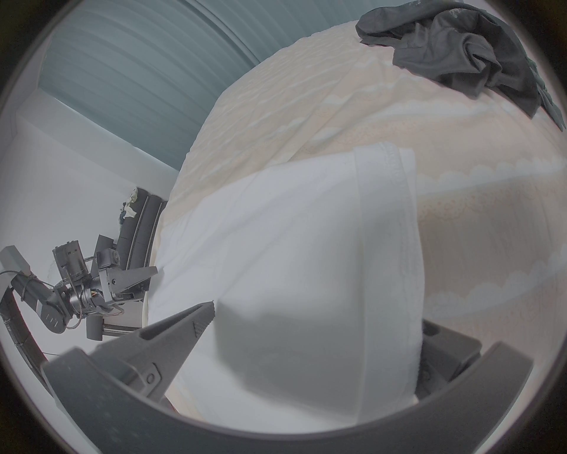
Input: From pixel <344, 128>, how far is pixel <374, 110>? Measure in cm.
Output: About 3.9 cm, straight-line.
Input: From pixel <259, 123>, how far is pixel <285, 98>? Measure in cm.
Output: About 6.8 cm, straight-line.
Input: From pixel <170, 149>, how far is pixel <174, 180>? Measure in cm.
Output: About 40.6 cm, straight-line.
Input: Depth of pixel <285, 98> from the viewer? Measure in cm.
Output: 22.7 cm, roughly.
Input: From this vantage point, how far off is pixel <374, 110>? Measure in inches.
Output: It's about 4.5 in away.
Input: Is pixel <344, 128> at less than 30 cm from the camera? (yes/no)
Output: Yes.
